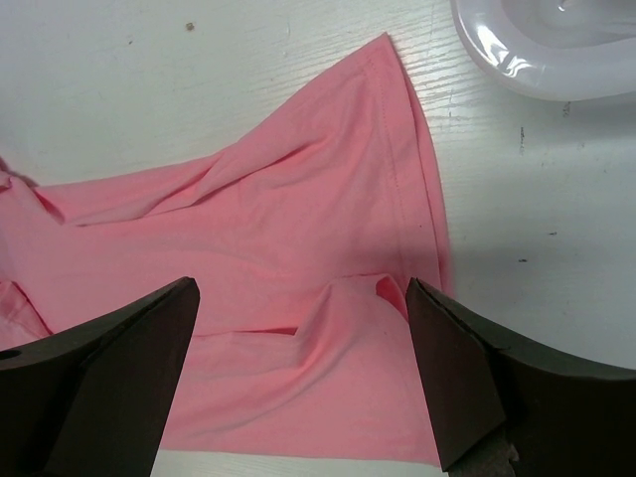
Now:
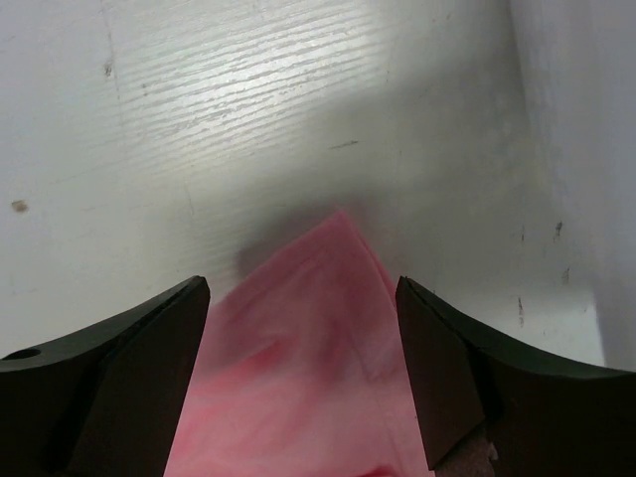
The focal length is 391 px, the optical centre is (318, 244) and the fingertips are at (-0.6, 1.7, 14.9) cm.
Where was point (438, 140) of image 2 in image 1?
out of view
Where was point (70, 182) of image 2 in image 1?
[220, 11]
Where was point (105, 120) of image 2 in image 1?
out of view
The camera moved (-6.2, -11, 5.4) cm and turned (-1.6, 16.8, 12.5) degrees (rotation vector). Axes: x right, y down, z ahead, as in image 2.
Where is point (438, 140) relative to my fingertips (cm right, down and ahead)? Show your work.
In image 1: out of view, so can't triangulate
Depth: about 15.4 cm
Right of the camera = (x - centre x) * depth / focal length = (438 - 318) * 15.4 / 391 = 4.7 cm
Down from the camera = (y - centre y) * depth / focal length = (140 - 244) * 15.4 / 391 = -4.1 cm
From the fingertips = (right, down, depth) - fingertips = (4.7, -4.1, 15.4) - (-0.6, 1.7, 14.9) = (5.3, -5.8, 0.5) cm
Between the fingers? no
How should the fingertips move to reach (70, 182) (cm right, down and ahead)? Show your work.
In image 1: (220, 11)
Lens distortion: small
With the camera's turn undone = (220, 11) rotated by (1.6, -16.8, -12.5) degrees = (20, 4)
Disparity in y = 4 - 182 = -178 px
Pixels from centre = 4 - 244 = -240 px
Depth = (focal length * move down - pixels from centre * move ahead) / disparity = (391 * (-11) - (-240) * 5.4) / (-178) = (-4301 - (-1296)) / (-178) = -3005 / (-178) = 16.9 cm
Right of the camera: about -10.9 cm
Down from the camera: about -2.7 cm
From the fingertips = (right, down, depth) - fingertips = (-10.9, -2.7, 16.9) - (-0.6, 1.7, 14.9) = (-10.3, -4.4, 2.0) cm
Between the fingers? no
